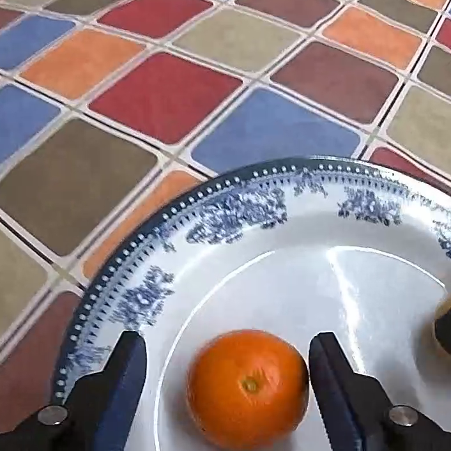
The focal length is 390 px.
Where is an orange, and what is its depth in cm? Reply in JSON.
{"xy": [248, 388], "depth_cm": 10.7}
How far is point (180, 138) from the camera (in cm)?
19.6
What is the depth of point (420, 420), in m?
0.074
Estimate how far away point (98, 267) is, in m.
0.161
